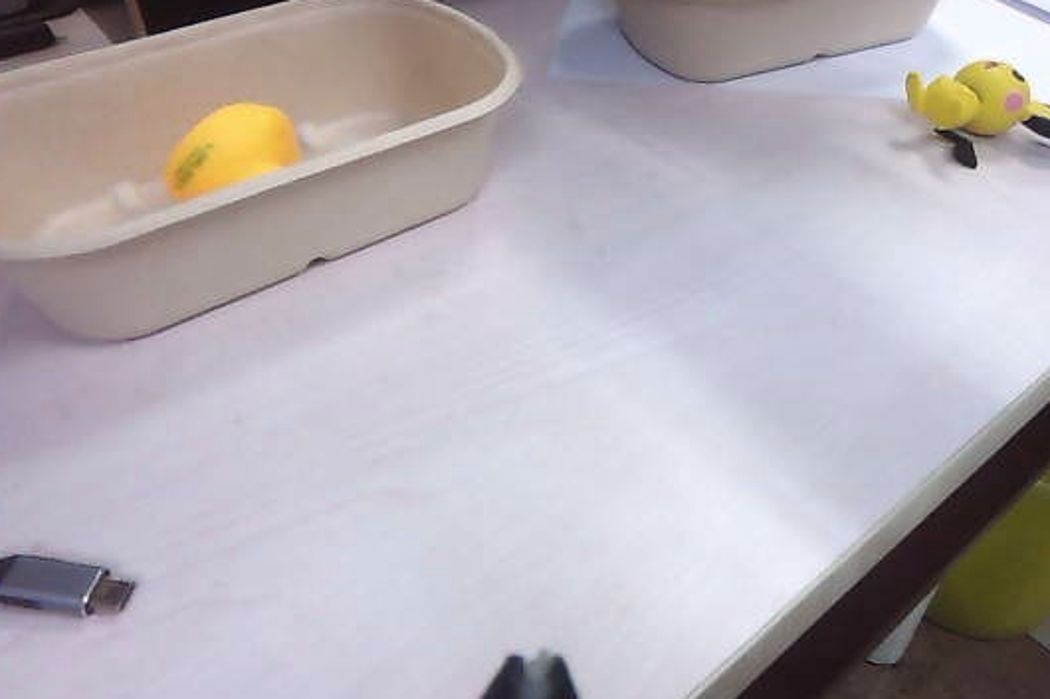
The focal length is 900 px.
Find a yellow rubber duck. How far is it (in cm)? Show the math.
Location: (242, 141)
Endpoints: (164, 166), (292, 123)
Apparent span = √((292 − 164)² + (166 − 123)²) = 135 px
True span ≈ 4.4 cm
Depth = focal length × true span / apparent span = 900 × 4.4 / 135 = 29.3 cm
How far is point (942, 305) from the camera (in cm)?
30.1
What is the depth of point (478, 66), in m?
0.341
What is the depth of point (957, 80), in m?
0.375
